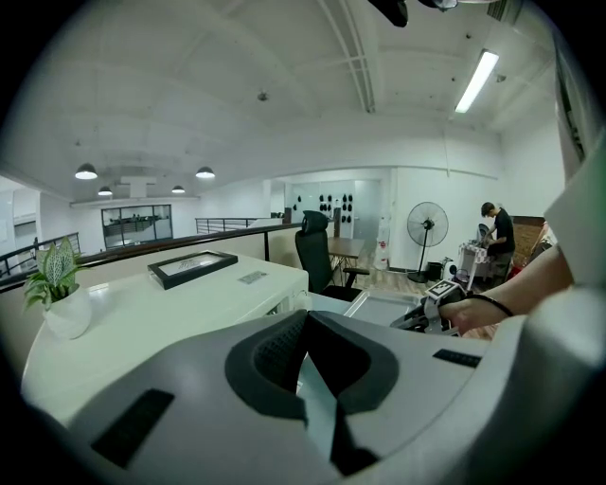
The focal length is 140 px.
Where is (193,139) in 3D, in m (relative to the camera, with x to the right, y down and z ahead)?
(-3.092, -2.779, 2.873)

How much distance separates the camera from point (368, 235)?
14.914 feet

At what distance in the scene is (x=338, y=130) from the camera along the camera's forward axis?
8.549 feet

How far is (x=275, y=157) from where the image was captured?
337.8 centimetres

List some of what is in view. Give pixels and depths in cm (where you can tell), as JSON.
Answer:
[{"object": "standing fan", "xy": [426, 226], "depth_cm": 204.8}, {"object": "person", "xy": [494, 228]}]

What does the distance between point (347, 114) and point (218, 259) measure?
3682 mm

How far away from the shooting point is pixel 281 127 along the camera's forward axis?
3.091m

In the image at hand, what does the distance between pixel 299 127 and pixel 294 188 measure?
269.2 cm

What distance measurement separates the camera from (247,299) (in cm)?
16.8

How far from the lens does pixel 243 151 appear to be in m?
3.714

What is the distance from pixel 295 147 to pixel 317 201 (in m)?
2.373

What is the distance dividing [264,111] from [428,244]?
440.4 centimetres

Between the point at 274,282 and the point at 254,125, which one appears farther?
the point at 254,125

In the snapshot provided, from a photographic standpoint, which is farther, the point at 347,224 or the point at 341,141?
the point at 347,224

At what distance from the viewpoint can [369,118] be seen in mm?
2283

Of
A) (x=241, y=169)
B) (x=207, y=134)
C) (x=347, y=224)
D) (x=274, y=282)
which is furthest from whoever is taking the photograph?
(x=347, y=224)

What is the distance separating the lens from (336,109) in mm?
2500

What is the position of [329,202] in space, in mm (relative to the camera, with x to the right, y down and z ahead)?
(893, -1351, 5005)
